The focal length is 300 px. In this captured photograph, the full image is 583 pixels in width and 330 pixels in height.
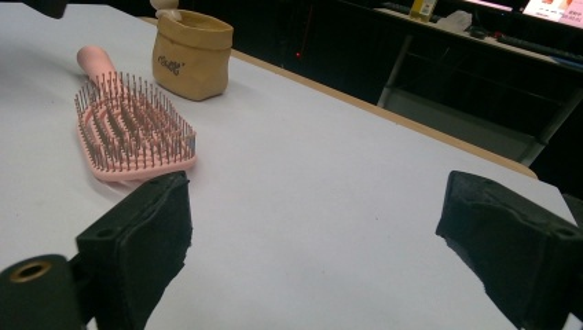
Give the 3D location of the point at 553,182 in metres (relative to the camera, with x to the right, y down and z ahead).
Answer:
(1.583, 0.105, 1.789)

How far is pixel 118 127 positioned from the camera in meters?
0.221

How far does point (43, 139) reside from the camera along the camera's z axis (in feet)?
0.727

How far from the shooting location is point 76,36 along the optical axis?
16.18 inches

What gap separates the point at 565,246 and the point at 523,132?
1.805 m

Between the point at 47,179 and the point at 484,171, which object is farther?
the point at 484,171

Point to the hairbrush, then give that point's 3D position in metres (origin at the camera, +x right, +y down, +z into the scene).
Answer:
(131, 131), at (-0.117, -0.025, 0.219)

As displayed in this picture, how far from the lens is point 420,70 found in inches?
63.35

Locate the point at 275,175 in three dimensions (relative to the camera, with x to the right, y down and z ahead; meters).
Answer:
(-0.013, 0.009, 0.249)

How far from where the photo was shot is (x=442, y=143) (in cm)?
38.7

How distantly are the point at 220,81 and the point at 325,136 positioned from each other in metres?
0.132

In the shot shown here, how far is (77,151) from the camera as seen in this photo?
21.8cm

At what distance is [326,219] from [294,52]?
185.8 centimetres

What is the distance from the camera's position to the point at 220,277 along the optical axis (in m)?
0.161

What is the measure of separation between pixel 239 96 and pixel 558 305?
1.129 feet

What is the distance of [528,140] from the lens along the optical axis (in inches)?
57.28

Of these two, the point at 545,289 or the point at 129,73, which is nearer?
the point at 545,289

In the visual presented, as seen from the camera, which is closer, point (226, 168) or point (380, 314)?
point (380, 314)
